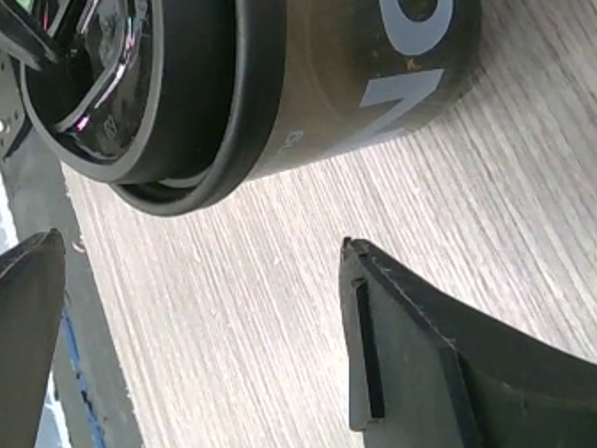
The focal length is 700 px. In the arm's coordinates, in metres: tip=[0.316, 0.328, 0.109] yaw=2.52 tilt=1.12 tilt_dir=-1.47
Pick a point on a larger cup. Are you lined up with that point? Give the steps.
Larger cup: at (261, 20)
Spot straight below the gripper: (460, 206)
Offset right in the image ≈ 0.021 m, after correcting for the viewing angle (in raw pixels, the point is left of the landing spot)
Offset up in the image ≈ 0.047 m
Image right, in the arm's axes = (cos(yaw), sin(yaw)) = (cos(2.52), sin(2.52)) = (-0.813, 0.582)
Image up, in the arm's axes = (-sin(yaw), cos(yaw)) = (-0.582, -0.813)
Move = offset right × image right + offset up × image up = 0.021 × (-0.813, 0.582) + 0.047 × (-0.582, -0.813) = (-0.044, -0.026) m
New position = tip + move = (0.316, 0.328) + (-0.044, -0.026) = (0.272, 0.302) m
Distance to move = √((-0.044)² + (-0.026)²) = 0.051 m
Lined up (within 0.02 m)? 0.051 ≥ 0.02, so no
